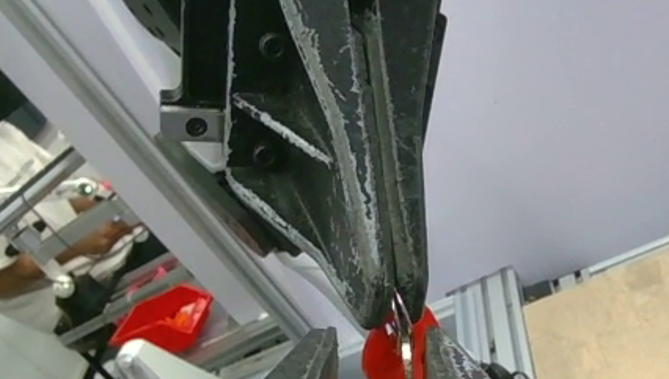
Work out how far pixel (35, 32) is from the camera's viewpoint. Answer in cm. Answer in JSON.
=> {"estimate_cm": 74.7}
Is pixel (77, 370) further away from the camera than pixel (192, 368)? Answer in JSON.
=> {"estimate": true}
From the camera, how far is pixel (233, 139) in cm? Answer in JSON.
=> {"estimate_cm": 18.9}
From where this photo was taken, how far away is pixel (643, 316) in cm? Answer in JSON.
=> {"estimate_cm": 72.2}
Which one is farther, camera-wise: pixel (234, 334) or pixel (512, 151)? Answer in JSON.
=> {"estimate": "pixel (234, 334)"}
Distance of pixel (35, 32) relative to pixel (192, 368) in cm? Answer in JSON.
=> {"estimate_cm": 45.9}
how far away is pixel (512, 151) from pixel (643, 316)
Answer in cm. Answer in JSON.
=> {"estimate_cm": 24.1}
